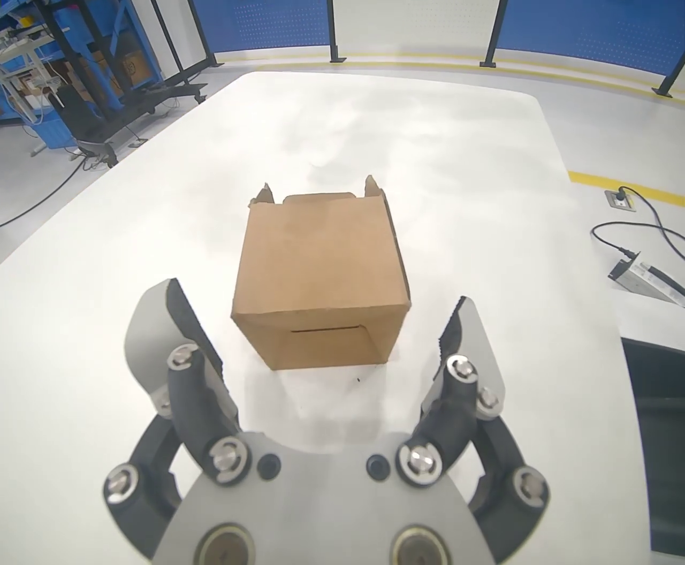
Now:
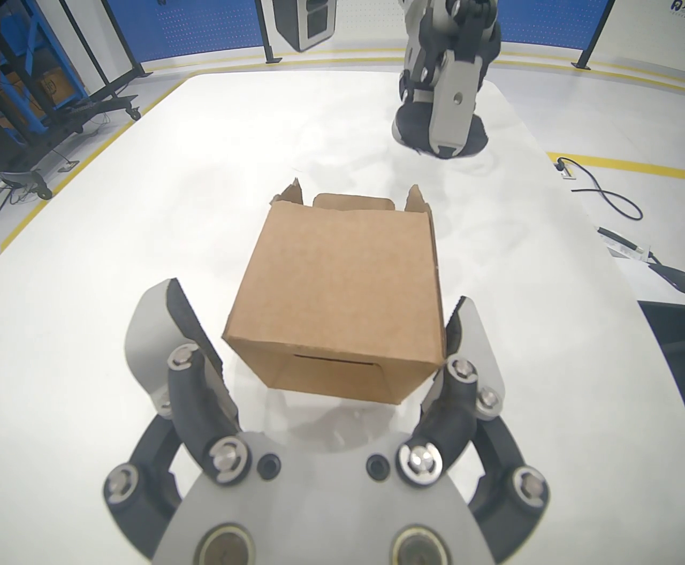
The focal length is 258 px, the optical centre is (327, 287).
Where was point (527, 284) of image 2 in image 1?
[497, 295]
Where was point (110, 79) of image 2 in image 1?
[184, 66]
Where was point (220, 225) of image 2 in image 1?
[235, 207]
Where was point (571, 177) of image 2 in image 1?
[630, 209]
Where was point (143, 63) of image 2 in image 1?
[217, 54]
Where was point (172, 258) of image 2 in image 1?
[191, 228]
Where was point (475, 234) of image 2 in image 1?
[461, 242]
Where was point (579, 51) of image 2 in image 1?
[661, 77]
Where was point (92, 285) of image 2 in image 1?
[127, 242]
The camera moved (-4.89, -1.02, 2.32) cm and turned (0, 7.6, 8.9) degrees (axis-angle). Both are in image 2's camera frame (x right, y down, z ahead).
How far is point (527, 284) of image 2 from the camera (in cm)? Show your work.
In image 1: (497, 295)
Lens distortion: too large to triangulate
Depth by eye ~ 19.5 cm
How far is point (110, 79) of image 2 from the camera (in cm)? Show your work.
In image 1: (184, 66)
Lens distortion: too large to triangulate
Depth by eye ~ 238.3 cm
